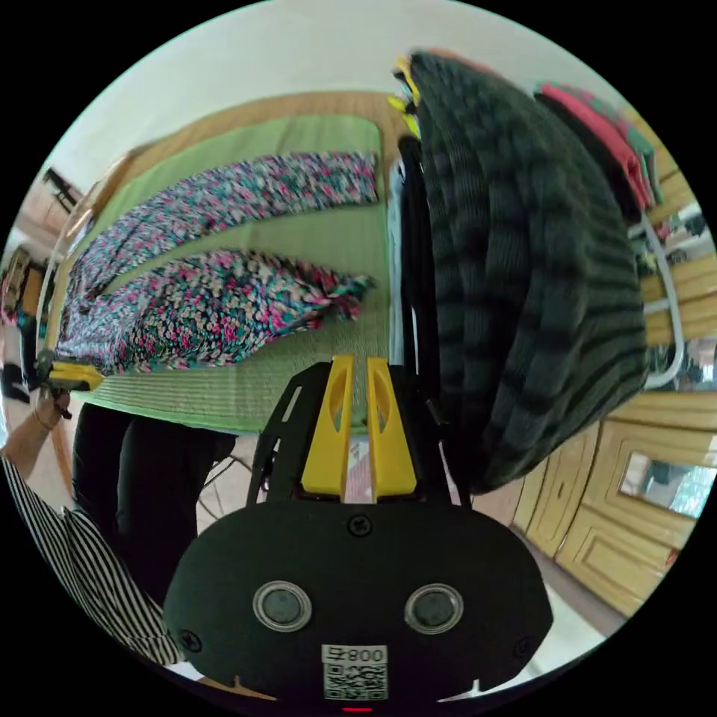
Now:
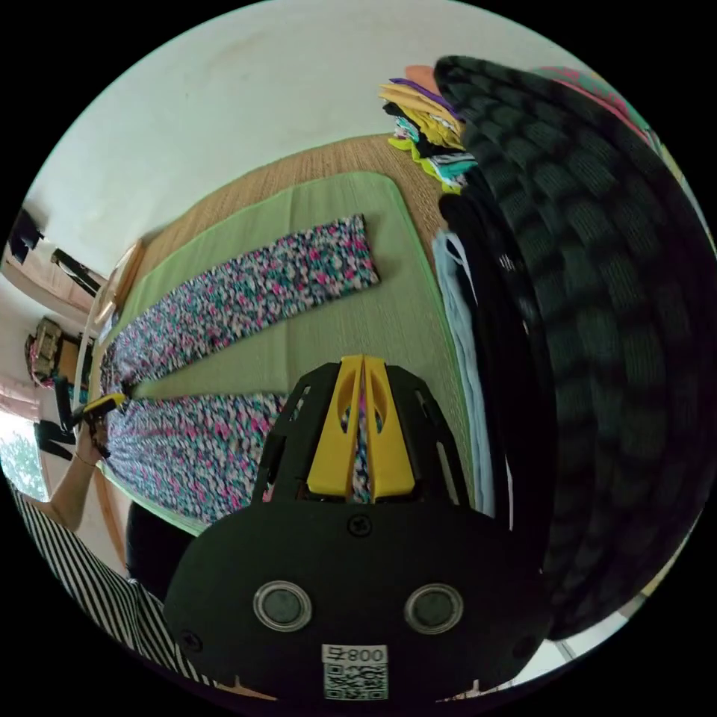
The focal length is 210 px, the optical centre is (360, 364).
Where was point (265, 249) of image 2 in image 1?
[279, 159]
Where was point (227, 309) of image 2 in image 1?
[229, 200]
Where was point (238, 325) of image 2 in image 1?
[239, 212]
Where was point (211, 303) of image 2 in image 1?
[213, 195]
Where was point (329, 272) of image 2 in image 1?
[336, 187]
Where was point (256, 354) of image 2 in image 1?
[253, 237]
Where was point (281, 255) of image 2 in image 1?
[294, 166]
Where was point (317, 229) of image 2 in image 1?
[332, 154]
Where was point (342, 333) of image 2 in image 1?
[337, 232]
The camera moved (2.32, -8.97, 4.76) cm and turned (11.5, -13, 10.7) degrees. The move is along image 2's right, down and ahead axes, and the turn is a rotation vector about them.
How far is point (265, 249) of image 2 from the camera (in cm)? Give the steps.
Match in image 1: (279, 159)
Lens distortion: too large to triangulate
Estimated depth ~ 31.7 cm
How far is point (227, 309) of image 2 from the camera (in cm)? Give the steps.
Match in image 1: (229, 200)
Lens distortion: too large to triangulate
Estimated depth ~ 30.4 cm
